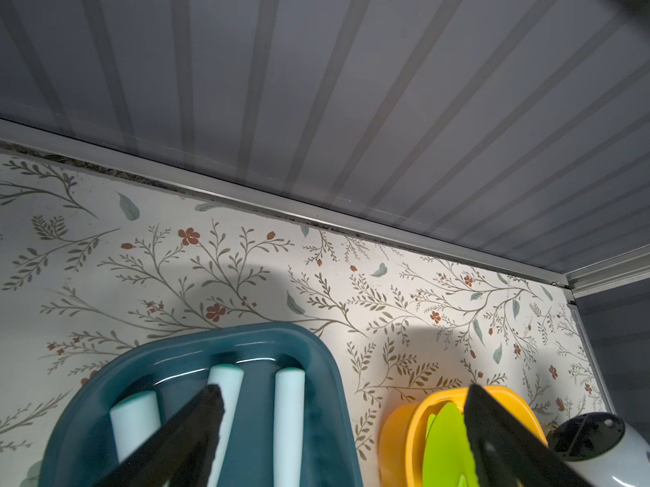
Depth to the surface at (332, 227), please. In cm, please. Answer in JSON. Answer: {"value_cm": 36.1}
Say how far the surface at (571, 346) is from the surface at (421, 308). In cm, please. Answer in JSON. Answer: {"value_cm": 29.1}
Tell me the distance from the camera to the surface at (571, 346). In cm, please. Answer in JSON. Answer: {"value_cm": 41.3}
